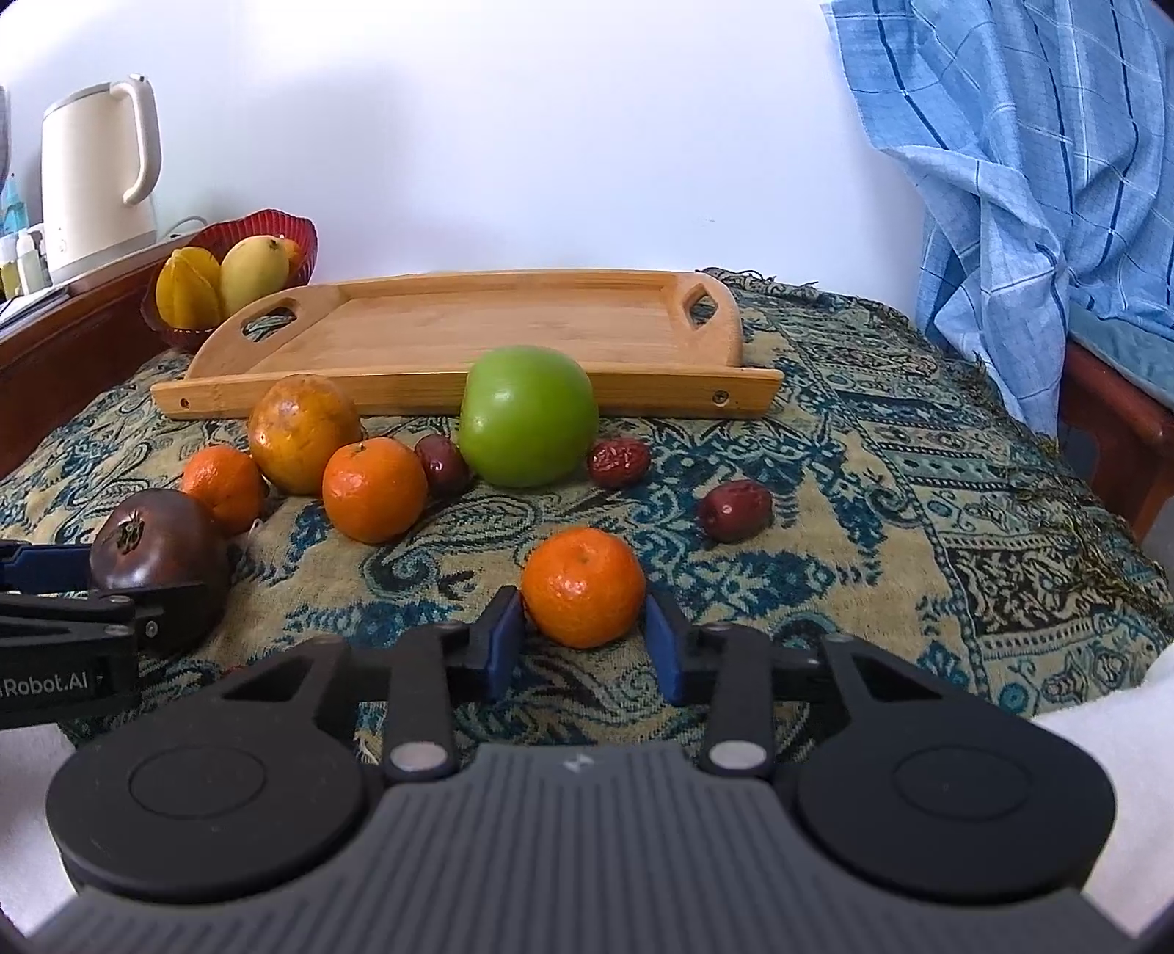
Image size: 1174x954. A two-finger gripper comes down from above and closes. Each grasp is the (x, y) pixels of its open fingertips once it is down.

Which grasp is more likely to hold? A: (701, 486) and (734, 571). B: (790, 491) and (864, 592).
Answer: A

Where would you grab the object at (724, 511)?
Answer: [[678, 556], [774, 489]]

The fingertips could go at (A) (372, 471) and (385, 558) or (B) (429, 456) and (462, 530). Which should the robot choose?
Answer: A

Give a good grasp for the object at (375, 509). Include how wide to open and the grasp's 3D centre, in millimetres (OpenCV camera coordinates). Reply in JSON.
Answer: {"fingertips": [[288, 513], [481, 513]], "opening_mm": 84, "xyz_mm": [-79, 17, 202]}

